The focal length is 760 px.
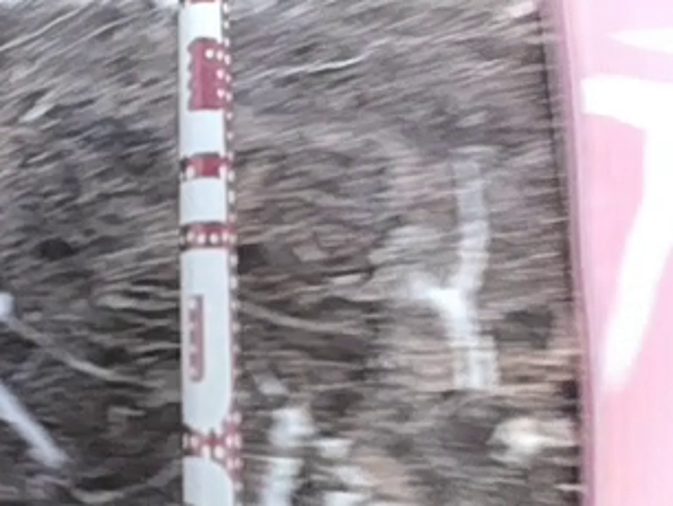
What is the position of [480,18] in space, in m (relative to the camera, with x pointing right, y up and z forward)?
(0.052, 0.081, 0.253)

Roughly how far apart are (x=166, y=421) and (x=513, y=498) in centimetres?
9.7

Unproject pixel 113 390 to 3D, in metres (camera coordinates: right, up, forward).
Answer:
(-0.052, -0.032, 0.171)

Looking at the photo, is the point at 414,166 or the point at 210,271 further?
the point at 414,166

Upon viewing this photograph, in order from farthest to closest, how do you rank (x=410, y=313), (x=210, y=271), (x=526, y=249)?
(x=526, y=249)
(x=410, y=313)
(x=210, y=271)

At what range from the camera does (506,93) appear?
0.802 feet

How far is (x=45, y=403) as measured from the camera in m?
0.16

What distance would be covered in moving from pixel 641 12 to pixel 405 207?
14.0 centimetres

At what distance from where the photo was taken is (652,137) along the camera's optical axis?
24.9cm

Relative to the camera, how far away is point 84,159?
0.19 metres

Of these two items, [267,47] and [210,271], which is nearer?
[210,271]

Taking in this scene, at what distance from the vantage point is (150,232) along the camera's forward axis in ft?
0.62

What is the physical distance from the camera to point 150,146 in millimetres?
196

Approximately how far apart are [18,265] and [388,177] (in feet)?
0.34

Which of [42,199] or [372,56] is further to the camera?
[372,56]

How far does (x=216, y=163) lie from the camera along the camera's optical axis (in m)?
0.09

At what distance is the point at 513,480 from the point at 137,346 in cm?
10.7

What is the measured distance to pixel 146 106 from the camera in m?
0.20

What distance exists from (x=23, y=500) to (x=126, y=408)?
0.03 meters

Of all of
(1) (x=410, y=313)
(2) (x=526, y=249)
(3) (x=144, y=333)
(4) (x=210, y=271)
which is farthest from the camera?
(2) (x=526, y=249)

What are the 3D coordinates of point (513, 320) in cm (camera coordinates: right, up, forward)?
(5.1, -1.9, 21.5)

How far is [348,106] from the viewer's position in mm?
221

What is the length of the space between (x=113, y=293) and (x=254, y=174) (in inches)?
2.00
